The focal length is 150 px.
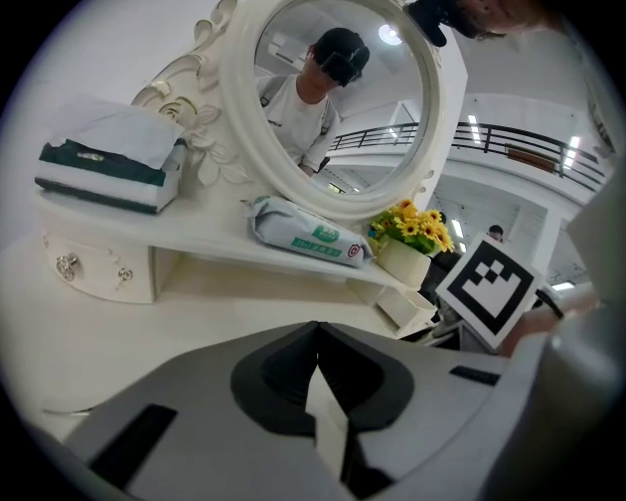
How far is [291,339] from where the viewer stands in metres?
0.079

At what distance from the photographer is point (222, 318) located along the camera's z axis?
0.484 feet

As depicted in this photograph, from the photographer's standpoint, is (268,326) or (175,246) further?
(268,326)

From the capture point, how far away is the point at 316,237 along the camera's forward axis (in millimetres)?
158

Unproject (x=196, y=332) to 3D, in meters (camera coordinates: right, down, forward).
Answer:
(-0.116, 0.081, 0.116)

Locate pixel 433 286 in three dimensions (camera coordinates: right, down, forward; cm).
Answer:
(101.4, 30.7, 104.4)

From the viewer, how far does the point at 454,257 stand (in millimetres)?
1005

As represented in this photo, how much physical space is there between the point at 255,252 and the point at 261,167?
0.133 m

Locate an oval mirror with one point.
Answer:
[339, 96]

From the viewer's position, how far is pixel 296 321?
20.1 cm

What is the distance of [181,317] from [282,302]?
13.8 centimetres

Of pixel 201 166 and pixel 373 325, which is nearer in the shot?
pixel 201 166

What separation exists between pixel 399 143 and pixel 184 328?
10.882 ft

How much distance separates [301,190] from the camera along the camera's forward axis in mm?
231

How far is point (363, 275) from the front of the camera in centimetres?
23.1

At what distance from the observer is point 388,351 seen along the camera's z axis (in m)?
0.063

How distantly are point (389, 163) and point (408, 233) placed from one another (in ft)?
10.270

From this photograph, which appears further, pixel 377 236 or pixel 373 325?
pixel 377 236
